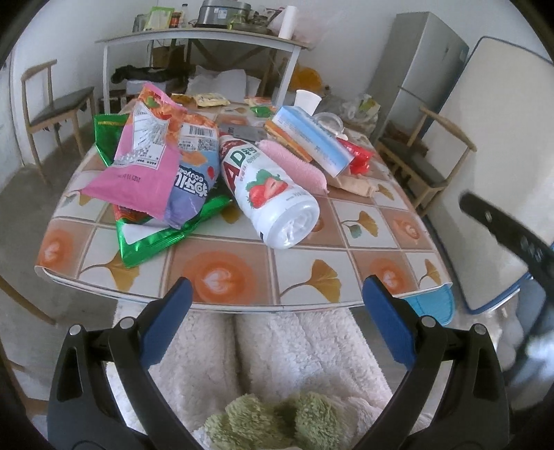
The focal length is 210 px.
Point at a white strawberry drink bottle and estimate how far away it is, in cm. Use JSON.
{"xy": [283, 213], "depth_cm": 18.1}
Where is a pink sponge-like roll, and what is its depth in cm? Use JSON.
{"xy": [306, 175], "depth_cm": 25.9}
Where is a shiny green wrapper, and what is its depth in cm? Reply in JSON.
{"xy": [108, 125], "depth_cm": 18.7}
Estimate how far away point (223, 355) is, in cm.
17.1
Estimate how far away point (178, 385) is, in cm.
11.9
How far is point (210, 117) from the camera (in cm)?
43.6
